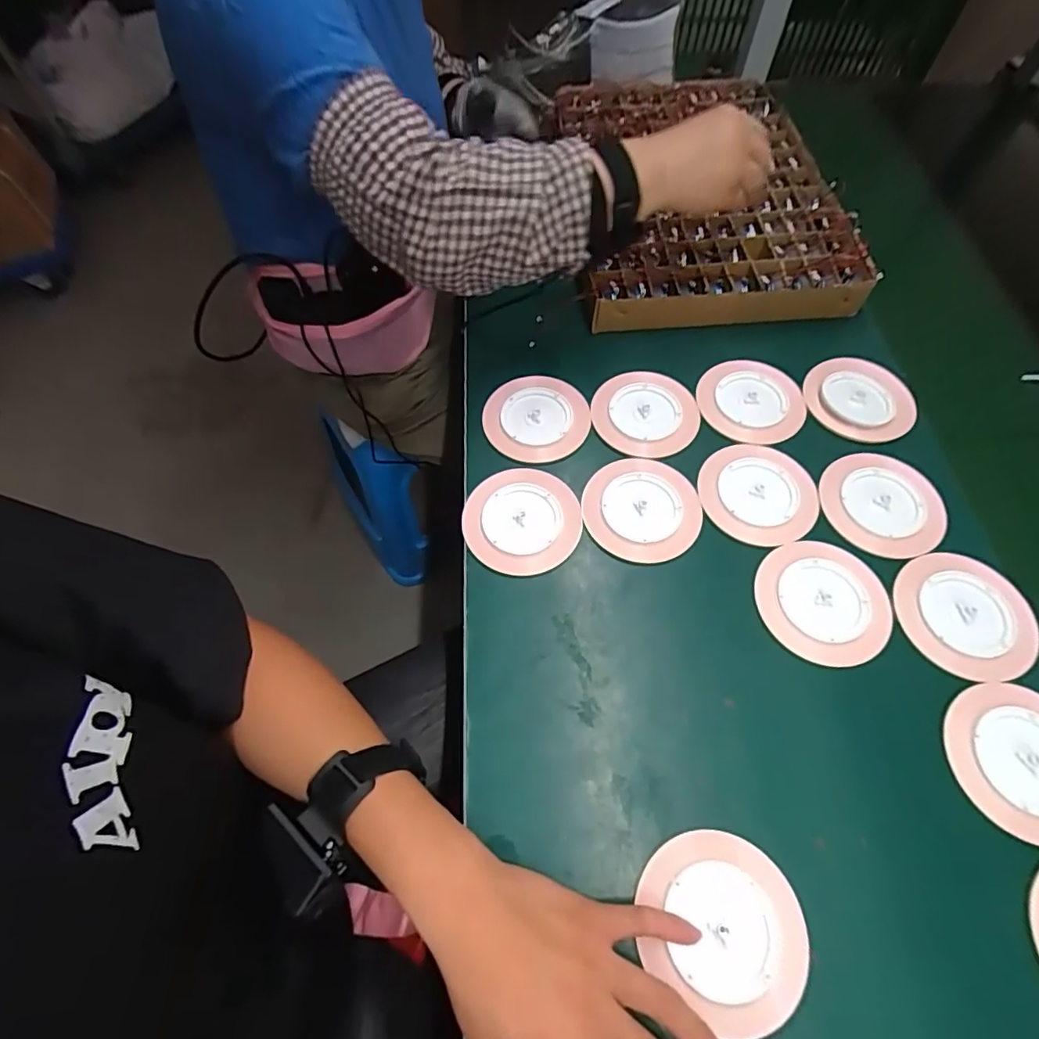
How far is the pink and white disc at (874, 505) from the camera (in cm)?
46.6
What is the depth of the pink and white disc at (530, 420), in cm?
51.8
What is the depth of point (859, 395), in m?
0.52
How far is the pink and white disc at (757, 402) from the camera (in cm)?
52.1
